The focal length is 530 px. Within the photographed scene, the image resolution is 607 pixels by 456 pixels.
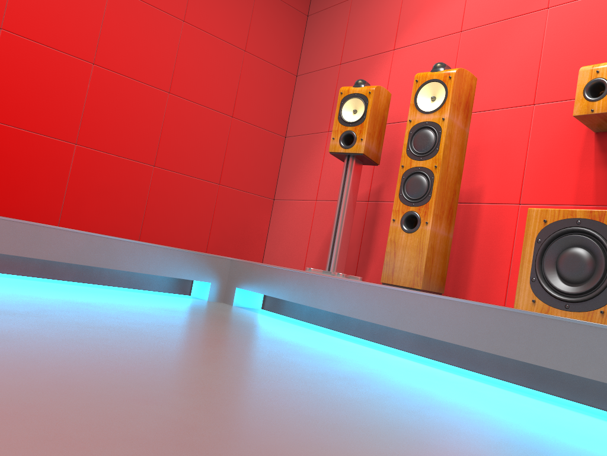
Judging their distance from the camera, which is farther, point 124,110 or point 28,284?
point 124,110

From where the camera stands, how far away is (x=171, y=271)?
2696 mm

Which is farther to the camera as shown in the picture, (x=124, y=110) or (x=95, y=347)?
(x=124, y=110)

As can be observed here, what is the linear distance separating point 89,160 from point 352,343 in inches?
79.9

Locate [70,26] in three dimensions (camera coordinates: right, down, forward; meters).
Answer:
(-1.36, -1.18, 3.07)

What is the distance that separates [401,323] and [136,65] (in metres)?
2.42

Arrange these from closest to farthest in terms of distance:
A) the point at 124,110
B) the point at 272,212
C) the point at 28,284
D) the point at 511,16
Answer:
the point at 28,284 < the point at 511,16 < the point at 124,110 < the point at 272,212

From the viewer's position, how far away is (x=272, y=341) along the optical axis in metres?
1.79

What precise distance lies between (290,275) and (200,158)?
4.92ft

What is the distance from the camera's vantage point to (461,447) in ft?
3.00

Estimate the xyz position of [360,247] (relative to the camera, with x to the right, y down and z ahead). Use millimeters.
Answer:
(358, 124, 3290)

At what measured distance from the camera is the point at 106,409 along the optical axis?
2.56 ft

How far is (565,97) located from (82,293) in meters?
2.34

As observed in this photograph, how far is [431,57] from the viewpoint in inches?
123

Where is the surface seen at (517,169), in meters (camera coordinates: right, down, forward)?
(1.05, -0.29, 2.58)

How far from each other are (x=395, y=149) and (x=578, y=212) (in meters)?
1.59

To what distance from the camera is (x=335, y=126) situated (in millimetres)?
2792

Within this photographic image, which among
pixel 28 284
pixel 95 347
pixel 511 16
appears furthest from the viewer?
pixel 511 16

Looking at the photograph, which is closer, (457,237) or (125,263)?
(125,263)

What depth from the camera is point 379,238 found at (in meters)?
3.18

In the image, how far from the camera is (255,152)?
12.9 feet

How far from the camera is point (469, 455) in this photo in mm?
879

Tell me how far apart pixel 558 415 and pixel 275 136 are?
3072 mm
